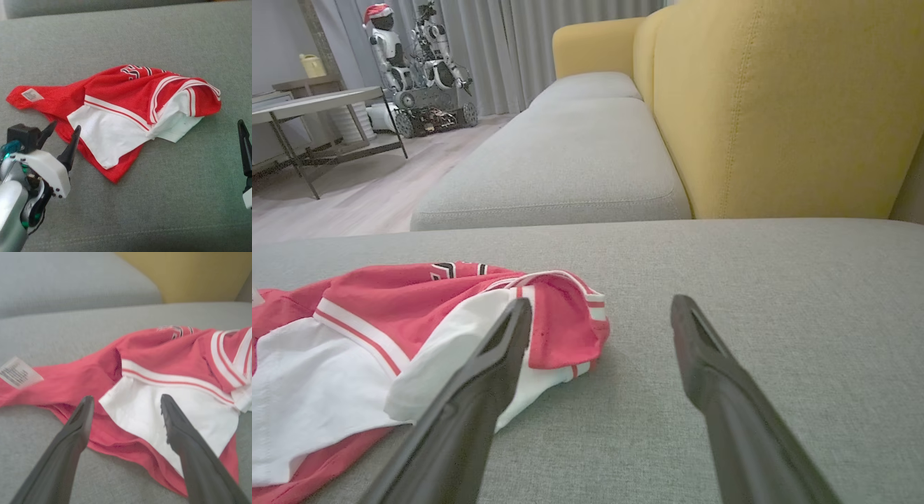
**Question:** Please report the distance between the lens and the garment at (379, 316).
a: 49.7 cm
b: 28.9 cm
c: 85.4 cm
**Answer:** b

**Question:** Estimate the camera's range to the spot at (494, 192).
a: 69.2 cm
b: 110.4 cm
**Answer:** a

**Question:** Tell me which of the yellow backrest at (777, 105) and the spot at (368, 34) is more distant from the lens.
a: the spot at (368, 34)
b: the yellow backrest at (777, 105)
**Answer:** a

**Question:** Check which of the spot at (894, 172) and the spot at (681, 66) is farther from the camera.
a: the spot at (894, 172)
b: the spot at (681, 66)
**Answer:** b

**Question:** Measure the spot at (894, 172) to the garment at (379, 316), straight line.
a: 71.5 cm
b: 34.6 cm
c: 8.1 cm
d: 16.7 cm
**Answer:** a

